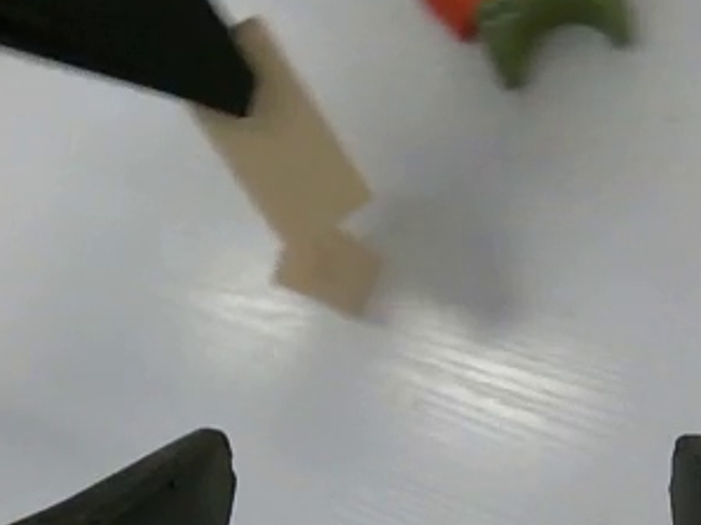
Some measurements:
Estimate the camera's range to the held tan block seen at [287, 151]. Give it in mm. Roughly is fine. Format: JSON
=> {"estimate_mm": 265}
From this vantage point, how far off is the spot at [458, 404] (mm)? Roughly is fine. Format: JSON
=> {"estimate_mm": 380}
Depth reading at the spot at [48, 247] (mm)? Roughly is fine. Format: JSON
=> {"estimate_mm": 469}
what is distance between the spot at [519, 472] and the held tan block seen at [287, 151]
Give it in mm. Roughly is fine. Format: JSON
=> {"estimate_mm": 175}
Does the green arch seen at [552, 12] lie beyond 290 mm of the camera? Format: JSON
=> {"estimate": true}
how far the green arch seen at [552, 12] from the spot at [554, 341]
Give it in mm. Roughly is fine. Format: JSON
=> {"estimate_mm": 138}
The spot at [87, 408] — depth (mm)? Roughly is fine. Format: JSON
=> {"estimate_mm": 442}
